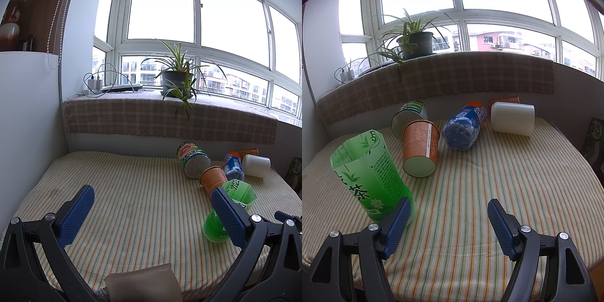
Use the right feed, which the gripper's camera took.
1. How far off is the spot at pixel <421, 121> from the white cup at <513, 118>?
Roughly 18.6 centimetres in a straight line.
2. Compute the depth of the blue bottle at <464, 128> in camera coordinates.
Maybe 24.5 centimetres.
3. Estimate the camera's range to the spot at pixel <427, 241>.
It's about 14.3 centimetres away.
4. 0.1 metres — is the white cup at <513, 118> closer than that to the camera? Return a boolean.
False
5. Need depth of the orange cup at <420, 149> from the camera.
The camera is 20.6 centimetres from the orange cup at <420, 149>.
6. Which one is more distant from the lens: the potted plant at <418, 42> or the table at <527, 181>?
That would be the potted plant.
